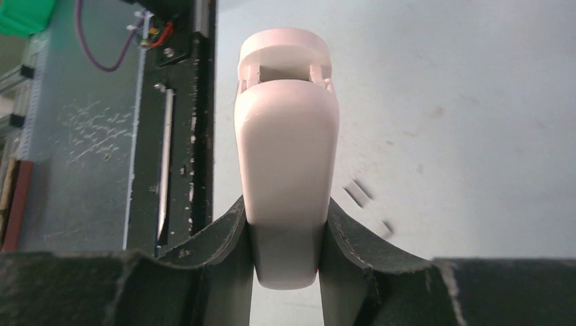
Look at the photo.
Comparing how far the spot at pixel (327, 291) and the spot at pixel (196, 89) are from the camera, the farther is the spot at pixel (196, 89).
The depth of the spot at pixel (423, 132) is 27.5 centimetres.
Checking the spot at pixel (167, 130) against the spot at pixel (422, 32), the one with less depth is the spot at pixel (422, 32).
Of the spot at pixel (363, 100) and the spot at pixel (297, 96), the more remote from the camera is the spot at pixel (363, 100).
The spot at pixel (196, 89) and the spot at pixel (422, 32) are 29.9 centimetres apart.
As the crow flies, the spot at pixel (423, 132) to the spot at pixel (327, 291) is 21.4 centimetres.
